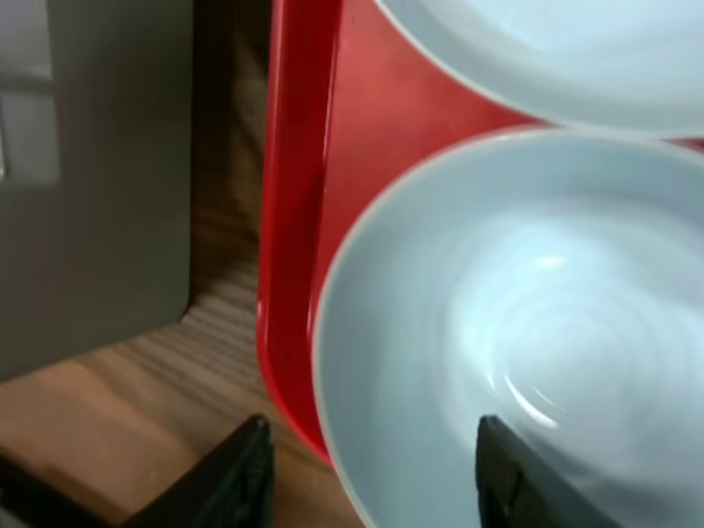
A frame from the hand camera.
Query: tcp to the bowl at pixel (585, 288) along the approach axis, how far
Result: Something like 45 mm.
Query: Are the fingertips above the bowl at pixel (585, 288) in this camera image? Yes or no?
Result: No.
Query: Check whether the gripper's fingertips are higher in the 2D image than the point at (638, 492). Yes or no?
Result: Yes.
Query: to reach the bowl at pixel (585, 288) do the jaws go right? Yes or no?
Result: yes
